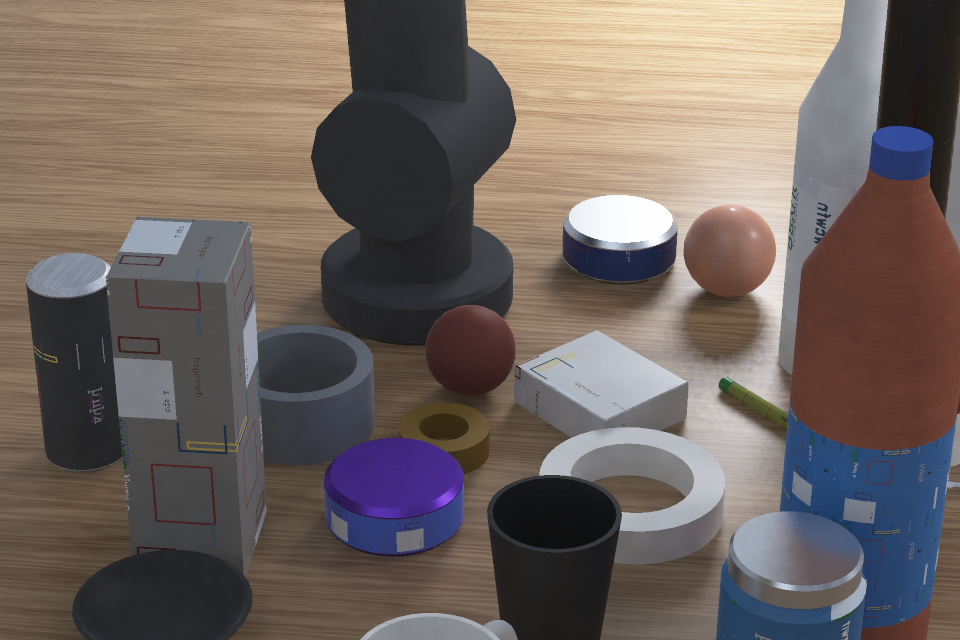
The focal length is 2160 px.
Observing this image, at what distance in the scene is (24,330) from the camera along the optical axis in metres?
1.52

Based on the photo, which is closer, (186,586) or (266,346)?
(186,586)

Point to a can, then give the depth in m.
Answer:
(74, 361), 1.321 m

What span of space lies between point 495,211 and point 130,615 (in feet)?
1.84

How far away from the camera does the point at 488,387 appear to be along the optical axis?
1428 mm

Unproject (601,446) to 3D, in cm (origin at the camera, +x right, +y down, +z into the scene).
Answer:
(7.6, 7.9, 135.2)

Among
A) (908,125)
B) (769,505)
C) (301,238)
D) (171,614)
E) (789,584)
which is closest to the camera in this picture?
(789,584)

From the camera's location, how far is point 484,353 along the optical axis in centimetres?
141.3

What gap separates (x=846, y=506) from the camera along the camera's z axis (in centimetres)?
113.3

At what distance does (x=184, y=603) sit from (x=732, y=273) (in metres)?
0.49

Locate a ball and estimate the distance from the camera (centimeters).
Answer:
[470,350], 141.1 centimeters

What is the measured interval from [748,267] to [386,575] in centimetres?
40.2

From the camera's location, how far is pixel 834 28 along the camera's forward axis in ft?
6.62

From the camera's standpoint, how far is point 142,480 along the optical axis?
4.060 ft

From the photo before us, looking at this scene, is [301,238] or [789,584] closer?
[789,584]

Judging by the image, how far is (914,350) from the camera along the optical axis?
1.08 meters

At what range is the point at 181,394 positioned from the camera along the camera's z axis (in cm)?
120.6

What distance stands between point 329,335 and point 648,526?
27.1 centimetres

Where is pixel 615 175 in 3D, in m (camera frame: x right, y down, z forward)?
(0.110, -0.117, 1.743)
